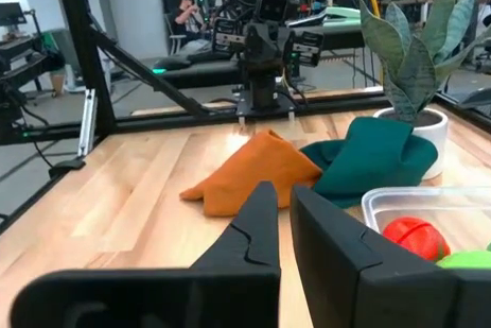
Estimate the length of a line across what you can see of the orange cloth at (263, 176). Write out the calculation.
Actual size: about 13.3 cm
Endpoints: (213, 216), (297, 150)
Apparent size = sqrt((297 - 213)^2 + (216 - 150)^2) = 107 px
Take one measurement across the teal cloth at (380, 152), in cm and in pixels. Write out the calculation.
Actual size: about 12.2 cm
Endpoints: (324, 171), (424, 139)
Apparent size = sqrt((424 - 324)^2 + (171 - 139)^2) = 105 px
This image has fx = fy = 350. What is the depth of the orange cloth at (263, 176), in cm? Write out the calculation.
Distance = focal length * actual size / apparent size = 350 * 13.3 / 107 = 43.5 cm
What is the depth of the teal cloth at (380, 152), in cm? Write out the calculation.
Distance = focal length * actual size / apparent size = 350 * 12.2 / 105 = 40.7 cm
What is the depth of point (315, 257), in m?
0.077
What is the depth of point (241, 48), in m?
0.572
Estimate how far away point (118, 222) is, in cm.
44.8
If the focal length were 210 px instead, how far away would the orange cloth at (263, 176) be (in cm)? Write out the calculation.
Distance = focal length * actual size / apparent size = 210 * 13.3 / 107 = 26.1 cm
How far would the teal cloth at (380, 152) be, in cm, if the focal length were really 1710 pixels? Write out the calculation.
Distance = focal length * actual size / apparent size = 1710 * 12.2 / 105 = 198.7 cm
